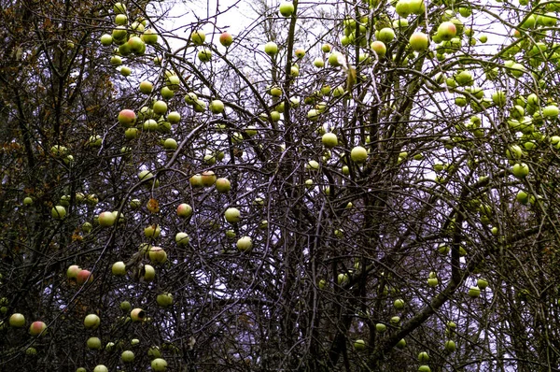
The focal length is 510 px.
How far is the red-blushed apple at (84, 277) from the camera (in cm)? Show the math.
Edge pixels: (76, 277), (93, 277)
Physical size: about 7.2 cm
Apparent size = 93 - 76 = 17 px
Distance = focal length * physical size / apparent size = 510 * 7.2 / 17 = 216.0 cm
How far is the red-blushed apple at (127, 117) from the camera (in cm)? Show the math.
Edge pixels: (117, 118), (136, 118)
Physical size: about 9.1 cm
Apparent size = 136 - 117 = 19 px
Distance = focal length * physical size / apparent size = 510 * 9.1 / 19 = 244.3 cm
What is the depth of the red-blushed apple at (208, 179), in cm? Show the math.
Edge pixels: (208, 170), (208, 186)
Physical size: about 6.9 cm
Apparent size = 186 - 170 = 16 px
Distance = focal length * physical size / apparent size = 510 * 6.9 / 16 = 219.9 cm
